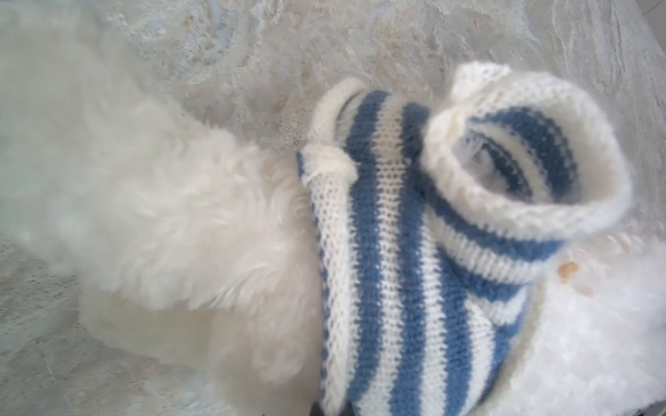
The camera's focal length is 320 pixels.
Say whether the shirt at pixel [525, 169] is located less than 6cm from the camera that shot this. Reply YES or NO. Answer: NO
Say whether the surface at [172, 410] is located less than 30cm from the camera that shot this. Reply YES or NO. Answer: YES
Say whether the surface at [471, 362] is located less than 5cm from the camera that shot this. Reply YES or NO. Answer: NO
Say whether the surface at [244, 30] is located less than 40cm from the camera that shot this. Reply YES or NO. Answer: YES
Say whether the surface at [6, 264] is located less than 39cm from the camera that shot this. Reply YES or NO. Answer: YES
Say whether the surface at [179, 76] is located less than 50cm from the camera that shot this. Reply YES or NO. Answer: YES
